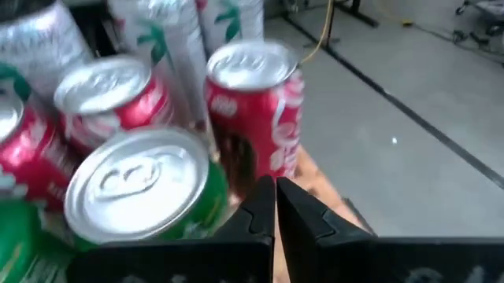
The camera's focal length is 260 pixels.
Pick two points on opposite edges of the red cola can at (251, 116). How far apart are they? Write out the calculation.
Physical size ≈ 5.6 cm
Endpoints: (214, 126), (301, 104)
Apparent size = sqrt((301 - 214)^2 + (126 - 104)^2) = 90 px
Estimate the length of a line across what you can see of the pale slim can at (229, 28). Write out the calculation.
Physical size ≈ 5.2 cm
Endpoints: (202, 28), (263, 28)
Apparent size = 263 - 202 = 61 px
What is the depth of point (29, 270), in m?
0.097
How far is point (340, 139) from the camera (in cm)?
159.1
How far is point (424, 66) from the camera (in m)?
2.111
